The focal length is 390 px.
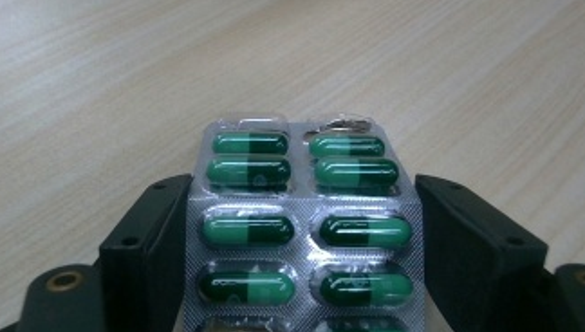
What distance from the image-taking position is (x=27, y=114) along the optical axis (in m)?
0.126

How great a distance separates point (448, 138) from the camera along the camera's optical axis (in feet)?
0.443

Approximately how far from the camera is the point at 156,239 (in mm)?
70

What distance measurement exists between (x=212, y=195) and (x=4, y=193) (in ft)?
0.236

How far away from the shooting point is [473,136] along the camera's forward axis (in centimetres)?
13.6

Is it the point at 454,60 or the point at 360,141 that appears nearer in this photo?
the point at 360,141

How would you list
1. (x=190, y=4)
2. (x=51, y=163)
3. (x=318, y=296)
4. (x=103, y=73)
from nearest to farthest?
(x=318, y=296)
(x=51, y=163)
(x=103, y=73)
(x=190, y=4)

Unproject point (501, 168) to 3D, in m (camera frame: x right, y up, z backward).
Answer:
(0.068, -0.001, -0.130)

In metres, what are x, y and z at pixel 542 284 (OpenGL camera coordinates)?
(0.043, -0.021, -0.069)

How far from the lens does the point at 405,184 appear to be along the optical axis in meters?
0.095

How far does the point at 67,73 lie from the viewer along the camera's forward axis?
5.40 inches

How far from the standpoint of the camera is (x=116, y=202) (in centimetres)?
11.3

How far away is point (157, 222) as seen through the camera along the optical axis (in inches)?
2.87

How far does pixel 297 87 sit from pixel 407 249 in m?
0.075

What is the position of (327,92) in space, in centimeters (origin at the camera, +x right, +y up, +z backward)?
(1.2, 2.6, -14.1)

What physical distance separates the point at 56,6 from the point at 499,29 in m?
0.180

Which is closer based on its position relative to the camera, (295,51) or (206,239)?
(206,239)

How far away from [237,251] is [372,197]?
0.106 ft

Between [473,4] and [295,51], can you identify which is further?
[473,4]

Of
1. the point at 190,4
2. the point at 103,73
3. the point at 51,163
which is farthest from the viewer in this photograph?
the point at 190,4

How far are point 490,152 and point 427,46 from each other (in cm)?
5.1

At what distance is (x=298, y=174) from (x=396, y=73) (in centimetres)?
7.6

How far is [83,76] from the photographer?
137 millimetres
